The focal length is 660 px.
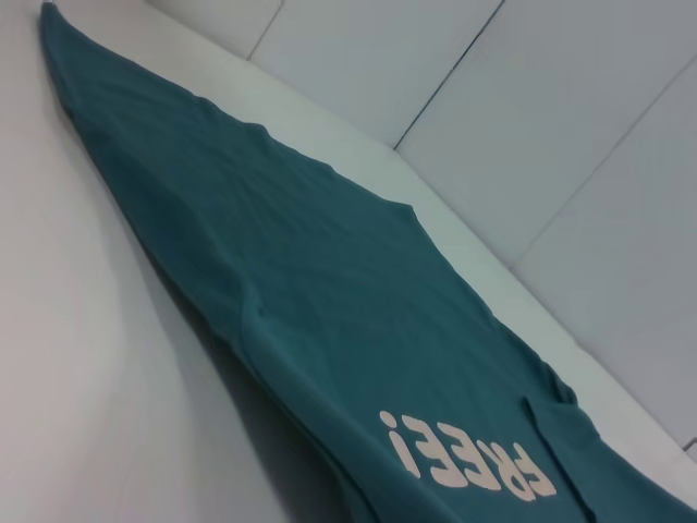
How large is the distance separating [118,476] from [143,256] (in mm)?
169

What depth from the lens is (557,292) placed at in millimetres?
1071

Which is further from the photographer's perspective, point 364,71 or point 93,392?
point 364,71

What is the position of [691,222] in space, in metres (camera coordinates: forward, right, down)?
(0.957, 0.499, -0.062)

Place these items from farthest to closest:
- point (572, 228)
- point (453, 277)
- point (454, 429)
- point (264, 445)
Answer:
point (572, 228) → point (453, 277) → point (454, 429) → point (264, 445)

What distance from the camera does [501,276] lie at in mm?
1056

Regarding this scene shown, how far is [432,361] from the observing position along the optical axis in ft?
1.79

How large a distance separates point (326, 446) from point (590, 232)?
0.85 meters

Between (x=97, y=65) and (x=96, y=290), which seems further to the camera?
(x=97, y=65)

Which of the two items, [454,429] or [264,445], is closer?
[264,445]

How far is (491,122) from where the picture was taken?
1.24 meters

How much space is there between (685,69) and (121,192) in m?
0.92

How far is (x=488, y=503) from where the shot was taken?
408 mm

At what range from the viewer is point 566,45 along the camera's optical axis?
116.9 centimetres

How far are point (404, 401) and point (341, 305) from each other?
10.1 centimetres

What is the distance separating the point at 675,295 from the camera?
0.94 m

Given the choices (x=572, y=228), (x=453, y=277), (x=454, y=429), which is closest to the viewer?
(x=454, y=429)

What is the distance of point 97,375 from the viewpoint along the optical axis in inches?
11.40

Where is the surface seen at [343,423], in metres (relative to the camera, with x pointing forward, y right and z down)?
(0.315, 0.001, 0.075)

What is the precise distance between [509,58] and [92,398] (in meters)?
1.14

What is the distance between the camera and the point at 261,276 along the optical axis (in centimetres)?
47.2

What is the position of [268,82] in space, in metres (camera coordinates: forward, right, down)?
(1.089, -0.120, -0.301)

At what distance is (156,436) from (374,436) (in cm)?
14.7
